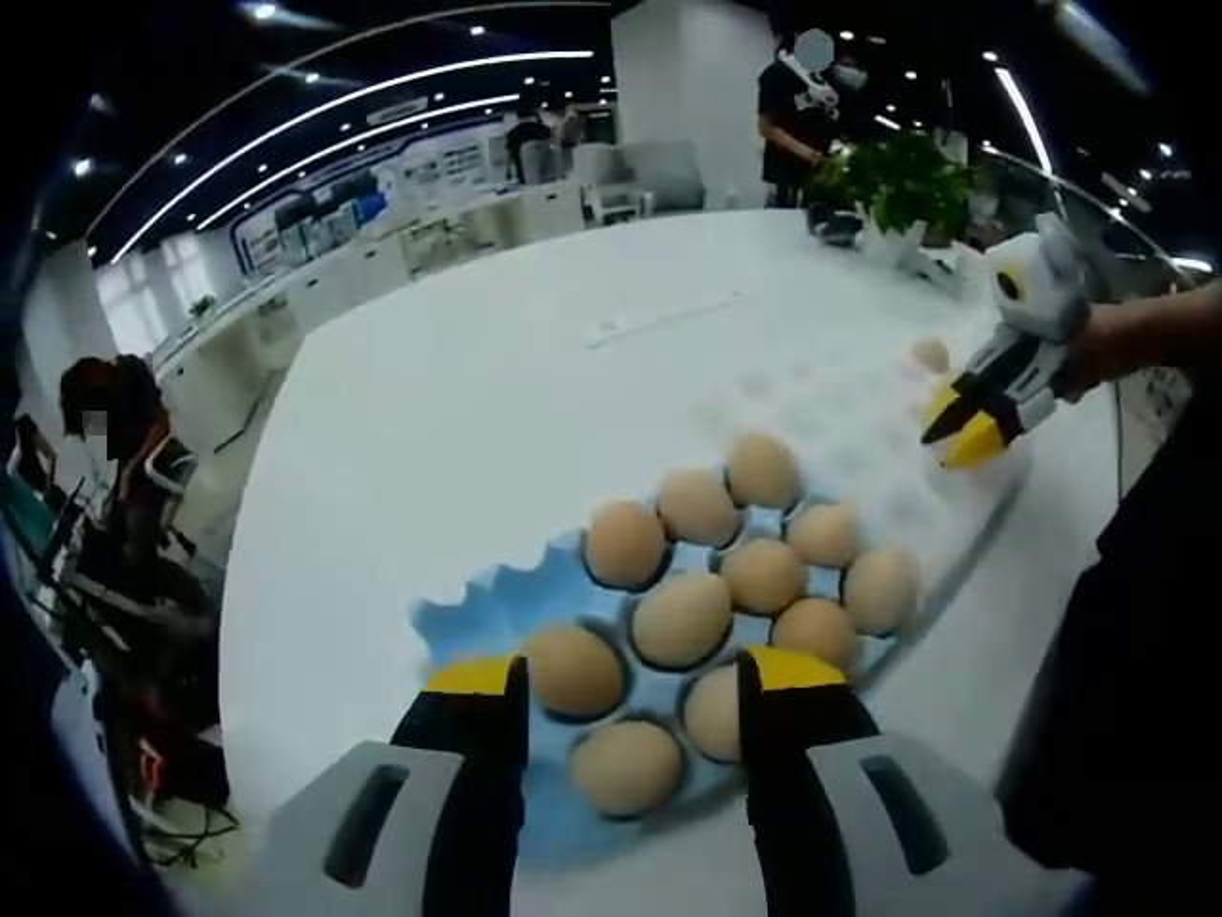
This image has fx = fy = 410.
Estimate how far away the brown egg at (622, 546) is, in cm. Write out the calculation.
Physical size: about 4.0 cm
Endpoints: (585, 546), (665, 546)
Size in pixels = 665 - 585 = 80 px
Distance = focal length * physical size / size in pixels = 410 * 4.0 / 80 = 20.5 cm
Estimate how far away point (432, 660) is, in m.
0.180
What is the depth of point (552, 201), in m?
2.246
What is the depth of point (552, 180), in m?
2.719
